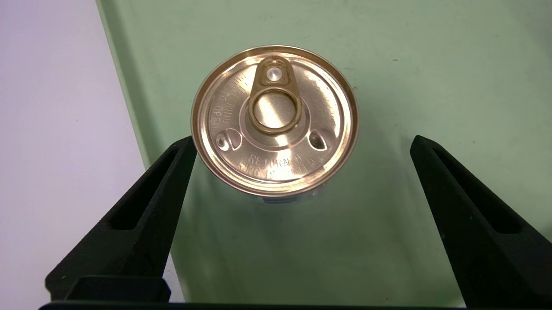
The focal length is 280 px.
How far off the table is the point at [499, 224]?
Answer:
~6 cm.
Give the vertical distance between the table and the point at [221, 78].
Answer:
~4 cm.
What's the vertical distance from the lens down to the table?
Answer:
~14 cm.
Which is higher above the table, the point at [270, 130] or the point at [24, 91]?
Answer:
The point at [270, 130].
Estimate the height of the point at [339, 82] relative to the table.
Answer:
~4 cm.
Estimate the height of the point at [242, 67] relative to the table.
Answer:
~4 cm.
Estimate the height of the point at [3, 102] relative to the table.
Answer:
~0 cm.
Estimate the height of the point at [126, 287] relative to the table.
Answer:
~8 cm.
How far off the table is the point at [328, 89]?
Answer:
~4 cm.
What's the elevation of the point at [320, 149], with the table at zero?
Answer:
~3 cm.
